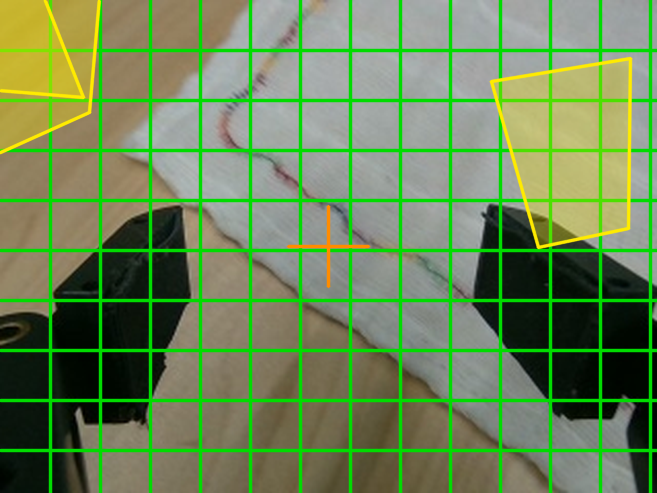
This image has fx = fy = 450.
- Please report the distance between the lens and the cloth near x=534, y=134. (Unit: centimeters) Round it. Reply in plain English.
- The depth at the cloth near x=534, y=134 is 17 cm.
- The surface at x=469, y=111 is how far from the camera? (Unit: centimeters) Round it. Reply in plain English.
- Relative to the camera, the surface at x=469, y=111 sits at a depth of 18 cm.
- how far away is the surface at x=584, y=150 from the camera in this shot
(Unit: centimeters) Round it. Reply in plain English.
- The range from the camera to the surface at x=584, y=150 is 17 cm.
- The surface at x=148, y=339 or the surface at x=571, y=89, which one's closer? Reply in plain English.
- Looking at the surface at x=571, y=89 and the surface at x=148, y=339, what sits nearer the lens is the surface at x=148, y=339.
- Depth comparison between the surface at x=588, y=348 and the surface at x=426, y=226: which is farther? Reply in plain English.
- Comparing the surface at x=588, y=348 with the surface at x=426, y=226, the object at greater depth is the surface at x=426, y=226.
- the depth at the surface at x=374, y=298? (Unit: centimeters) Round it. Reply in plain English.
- The surface at x=374, y=298 lies at roughly 15 cm from the camera.
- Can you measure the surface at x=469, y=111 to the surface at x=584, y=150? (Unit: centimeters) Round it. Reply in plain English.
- From the surface at x=469, y=111 to the surface at x=584, y=150 it is 4 cm.
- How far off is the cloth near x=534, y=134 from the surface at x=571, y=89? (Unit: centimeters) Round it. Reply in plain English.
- As the crow flies, the surface at x=571, y=89 to the cloth near x=534, y=134 is 3 cm.
